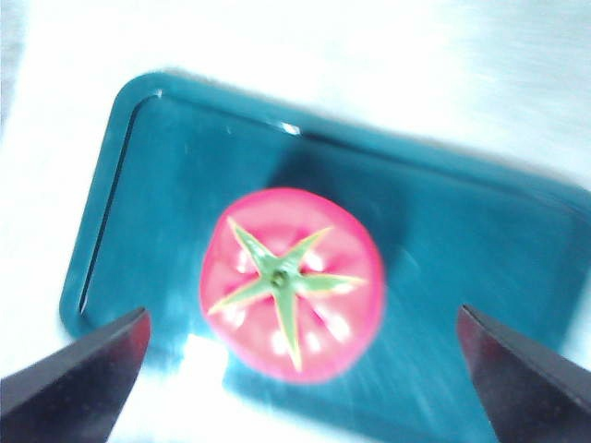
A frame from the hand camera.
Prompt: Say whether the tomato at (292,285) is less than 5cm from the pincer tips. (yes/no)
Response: Yes

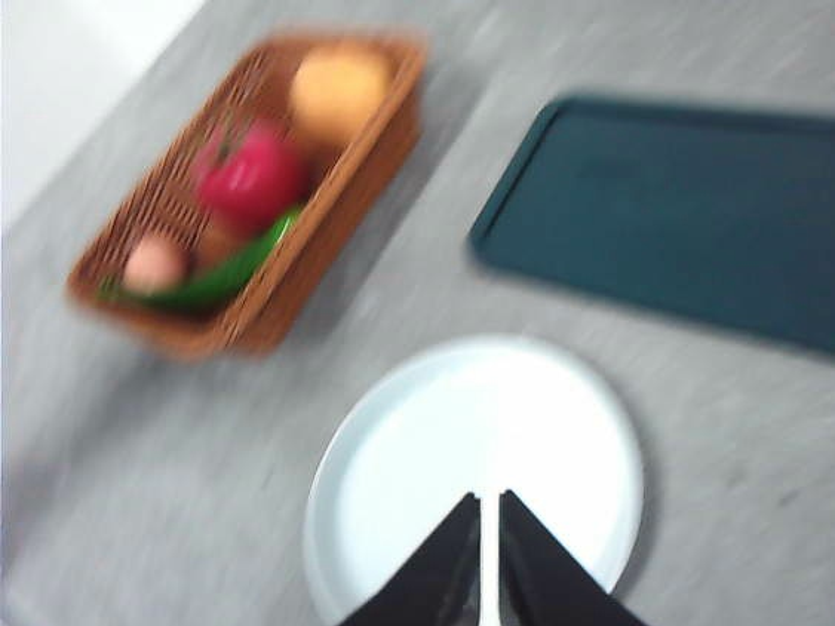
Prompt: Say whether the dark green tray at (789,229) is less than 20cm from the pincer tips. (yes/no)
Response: No

